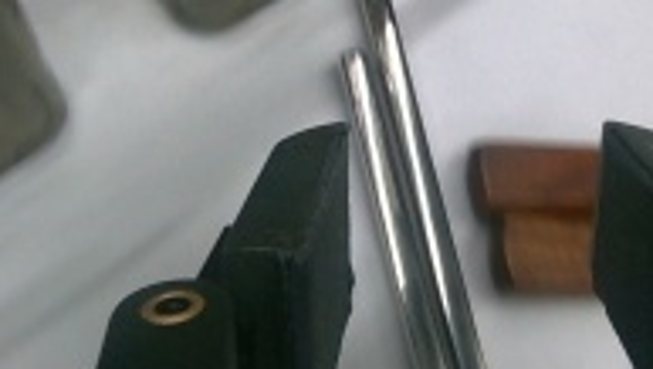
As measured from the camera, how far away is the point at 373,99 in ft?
0.55

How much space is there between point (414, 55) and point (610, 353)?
0.260 ft

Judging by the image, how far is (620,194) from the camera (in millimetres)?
88

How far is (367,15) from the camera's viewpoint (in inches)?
6.89

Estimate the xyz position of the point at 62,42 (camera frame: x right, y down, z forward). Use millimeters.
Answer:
(-58, -32, 169)

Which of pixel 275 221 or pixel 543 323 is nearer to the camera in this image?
pixel 275 221

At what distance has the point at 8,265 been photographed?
14.8 centimetres

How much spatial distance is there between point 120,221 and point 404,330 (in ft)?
0.20

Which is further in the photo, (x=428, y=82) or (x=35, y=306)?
(x=428, y=82)

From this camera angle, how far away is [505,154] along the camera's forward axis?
150mm

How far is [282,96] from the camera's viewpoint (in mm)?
166

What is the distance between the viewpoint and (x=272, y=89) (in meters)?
0.17

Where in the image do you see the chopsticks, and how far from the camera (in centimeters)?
(404, 238), 15.3 centimeters

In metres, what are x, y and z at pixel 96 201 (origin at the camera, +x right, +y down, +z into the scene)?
(-0.046, 0.003, 0.154)

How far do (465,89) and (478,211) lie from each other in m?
0.03

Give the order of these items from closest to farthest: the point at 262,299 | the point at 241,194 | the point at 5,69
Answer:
the point at 262,299 → the point at 5,69 → the point at 241,194

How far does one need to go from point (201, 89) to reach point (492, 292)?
0.08m

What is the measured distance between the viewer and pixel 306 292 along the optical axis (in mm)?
75
